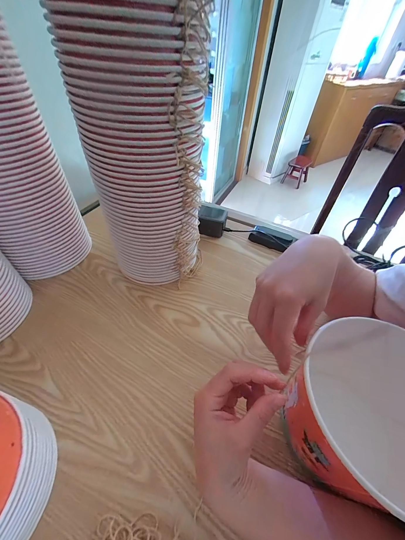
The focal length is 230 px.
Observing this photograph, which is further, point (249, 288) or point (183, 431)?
point (249, 288)

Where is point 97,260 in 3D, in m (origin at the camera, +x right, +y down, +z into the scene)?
(-0.221, -0.019, 0.471)

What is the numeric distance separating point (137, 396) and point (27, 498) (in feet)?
0.42

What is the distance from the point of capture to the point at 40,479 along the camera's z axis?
0.761 feet

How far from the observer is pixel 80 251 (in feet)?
1.50

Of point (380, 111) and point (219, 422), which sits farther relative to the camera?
point (380, 111)

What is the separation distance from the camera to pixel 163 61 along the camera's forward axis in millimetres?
208

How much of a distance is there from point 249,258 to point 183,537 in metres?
0.43

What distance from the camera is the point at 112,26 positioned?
190 millimetres

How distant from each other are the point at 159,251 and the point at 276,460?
1.135ft

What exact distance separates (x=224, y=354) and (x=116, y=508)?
20.7 cm

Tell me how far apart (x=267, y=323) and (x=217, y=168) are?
7.379ft

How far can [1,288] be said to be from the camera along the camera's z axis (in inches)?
13.16

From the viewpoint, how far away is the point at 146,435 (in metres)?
0.28

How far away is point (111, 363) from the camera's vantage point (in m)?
0.33

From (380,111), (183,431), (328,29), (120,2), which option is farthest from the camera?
(328,29)

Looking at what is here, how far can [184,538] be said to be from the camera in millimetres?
222

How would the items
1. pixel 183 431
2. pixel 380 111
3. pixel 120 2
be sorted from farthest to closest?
pixel 380 111, pixel 183 431, pixel 120 2

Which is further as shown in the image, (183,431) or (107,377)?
(107,377)

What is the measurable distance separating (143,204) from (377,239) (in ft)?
3.75

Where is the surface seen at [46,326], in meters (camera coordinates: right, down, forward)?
(-0.252, 0.091, 0.364)

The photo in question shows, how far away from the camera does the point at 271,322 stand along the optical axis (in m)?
0.23

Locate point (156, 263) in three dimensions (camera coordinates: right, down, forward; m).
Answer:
(-0.088, -0.012, 0.431)
